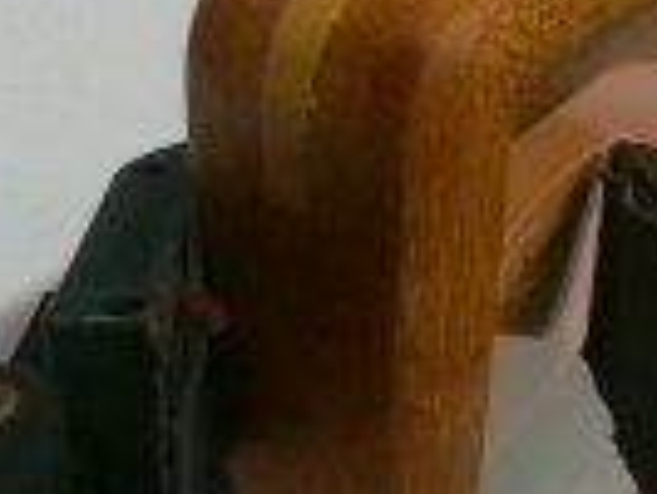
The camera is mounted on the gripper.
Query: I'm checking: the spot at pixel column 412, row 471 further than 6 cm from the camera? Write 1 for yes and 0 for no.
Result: 1
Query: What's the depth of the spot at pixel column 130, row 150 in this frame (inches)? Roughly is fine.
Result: 9 in
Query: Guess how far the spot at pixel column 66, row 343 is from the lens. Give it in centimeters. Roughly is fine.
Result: 8 cm
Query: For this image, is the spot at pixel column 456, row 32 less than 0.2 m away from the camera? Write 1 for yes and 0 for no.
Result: 1
